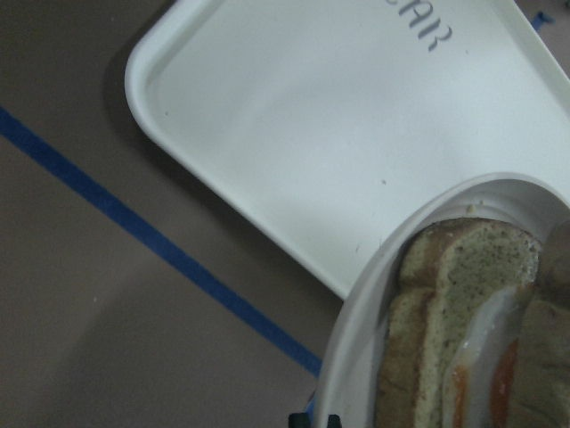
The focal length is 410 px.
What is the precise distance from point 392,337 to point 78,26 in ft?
0.68

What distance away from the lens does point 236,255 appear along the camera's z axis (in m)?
0.23

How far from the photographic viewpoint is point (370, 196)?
268 millimetres

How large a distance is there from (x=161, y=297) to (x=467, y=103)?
0.827 feet

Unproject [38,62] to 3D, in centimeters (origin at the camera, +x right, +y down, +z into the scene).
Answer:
(-11.8, -7.3, 19.7)

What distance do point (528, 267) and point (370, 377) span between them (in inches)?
3.36

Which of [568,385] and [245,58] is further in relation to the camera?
[245,58]

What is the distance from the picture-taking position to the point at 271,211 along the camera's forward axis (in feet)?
0.78

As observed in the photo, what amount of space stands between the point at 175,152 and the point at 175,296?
76mm

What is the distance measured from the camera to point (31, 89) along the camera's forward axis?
19.5 centimetres

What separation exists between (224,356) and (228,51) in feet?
0.56

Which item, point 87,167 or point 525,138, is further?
point 525,138

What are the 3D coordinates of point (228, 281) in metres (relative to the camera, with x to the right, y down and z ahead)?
(-0.032, 0.036, 0.230)

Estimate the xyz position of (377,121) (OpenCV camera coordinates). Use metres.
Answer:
(0.060, -0.062, 0.273)

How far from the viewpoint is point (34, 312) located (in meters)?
0.19

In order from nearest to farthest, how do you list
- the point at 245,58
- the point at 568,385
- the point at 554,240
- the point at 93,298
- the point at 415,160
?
the point at 568,385, the point at 554,240, the point at 93,298, the point at 245,58, the point at 415,160

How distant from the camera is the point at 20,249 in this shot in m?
0.19

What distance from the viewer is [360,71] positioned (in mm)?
270

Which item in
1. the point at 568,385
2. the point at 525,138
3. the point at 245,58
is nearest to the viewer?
the point at 568,385

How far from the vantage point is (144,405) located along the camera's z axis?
210 millimetres

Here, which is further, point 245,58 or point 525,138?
point 525,138

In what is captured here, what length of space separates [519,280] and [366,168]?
0.12 m

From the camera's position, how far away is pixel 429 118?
0.956 feet
